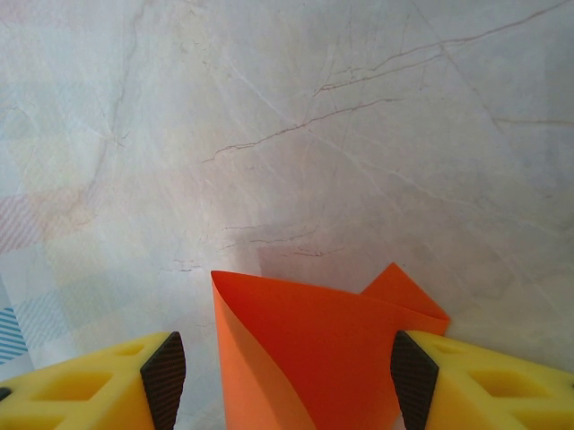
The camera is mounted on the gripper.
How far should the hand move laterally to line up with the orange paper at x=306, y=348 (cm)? 0.5 centimetres right.
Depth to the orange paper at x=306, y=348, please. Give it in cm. 10.1 centimetres.
